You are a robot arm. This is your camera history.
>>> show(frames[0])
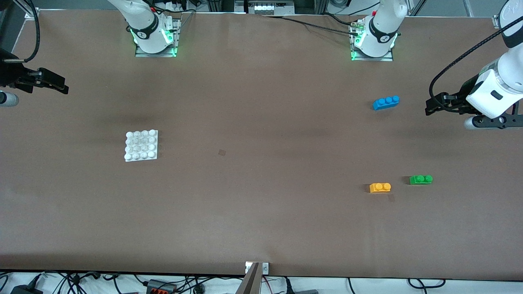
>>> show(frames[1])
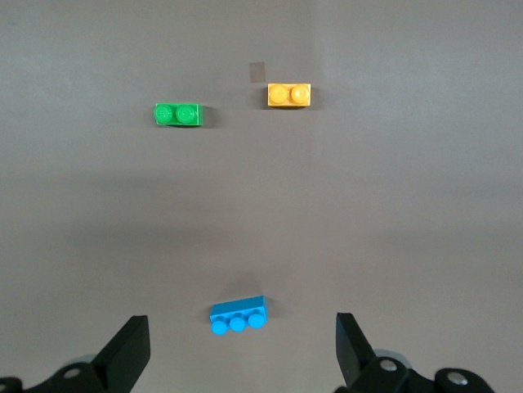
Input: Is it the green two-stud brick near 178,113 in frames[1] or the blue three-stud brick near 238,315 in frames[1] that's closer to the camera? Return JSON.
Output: {"result": "green two-stud brick"}
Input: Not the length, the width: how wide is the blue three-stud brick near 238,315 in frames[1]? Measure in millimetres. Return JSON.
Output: {"result_mm": 54}
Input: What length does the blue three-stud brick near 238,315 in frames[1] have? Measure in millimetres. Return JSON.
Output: {"result_mm": 99}
